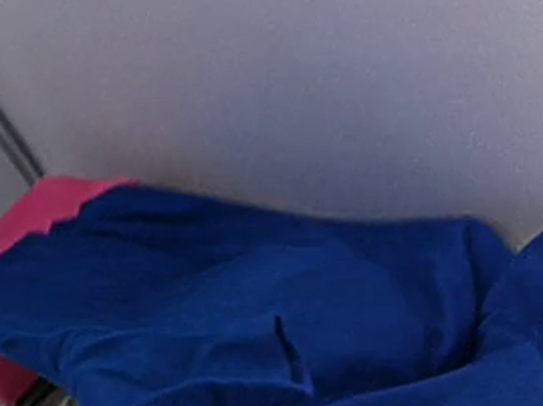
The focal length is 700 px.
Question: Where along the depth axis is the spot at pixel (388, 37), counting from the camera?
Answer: around 50.4 centimetres

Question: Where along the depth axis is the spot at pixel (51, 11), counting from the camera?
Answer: around 69.9 centimetres

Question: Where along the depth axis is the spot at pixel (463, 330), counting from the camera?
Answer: around 48.4 centimetres

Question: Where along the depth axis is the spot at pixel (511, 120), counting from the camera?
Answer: around 49.2 centimetres

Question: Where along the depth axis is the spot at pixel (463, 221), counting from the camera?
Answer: around 55.9 centimetres

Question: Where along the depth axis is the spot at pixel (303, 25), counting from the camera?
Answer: around 54.0 centimetres

